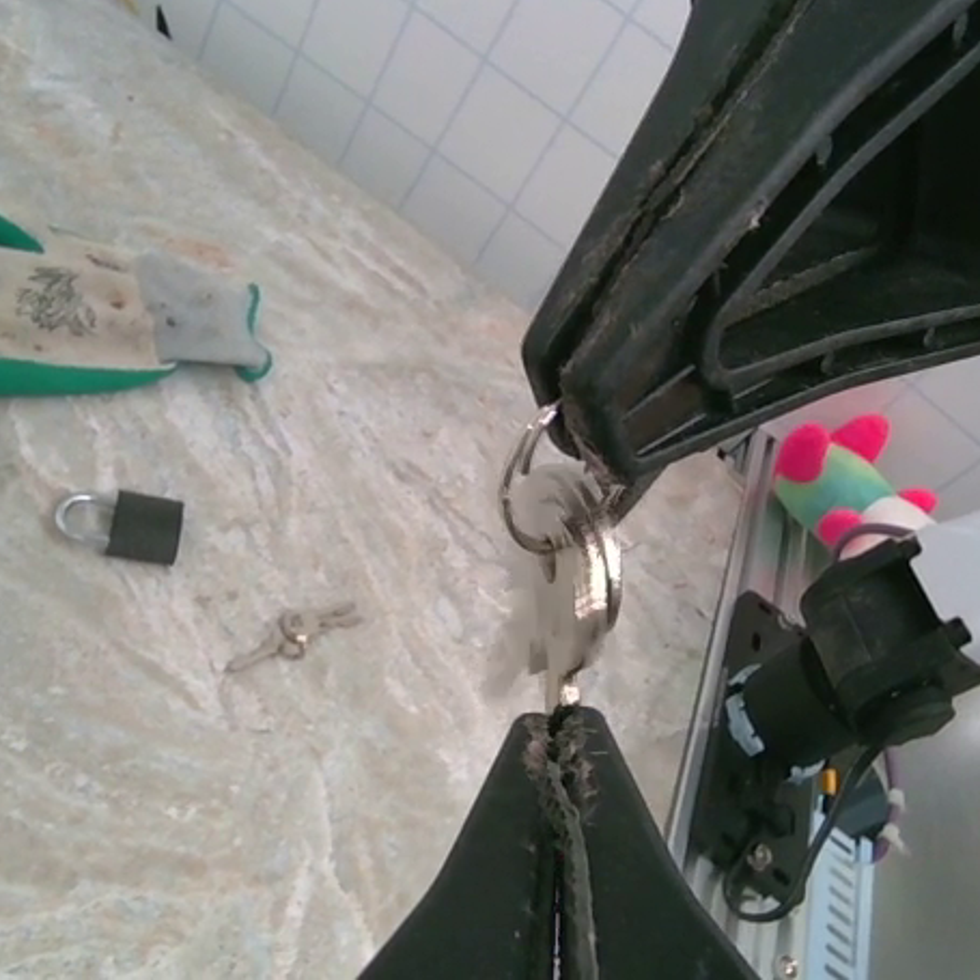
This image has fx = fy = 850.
Towing the grey padlock and the plush toy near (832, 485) away from the lens together, is the plush toy the trailing one?
1. no 2. yes
1. no
Rebuilding this photo as paper cutout layers, should the grey padlock be placed in front of the plush toy?
1. no 2. yes
2. yes
Which direction, right or left, is a sideways-moving arm going if it passes over the grey padlock before the plush toy?
1. left 2. right
2. right
To push the grey padlock toward the plush toy, should I put my hand on the right or left side of the grey padlock, as seen from the camera?
1. right 2. left
2. left
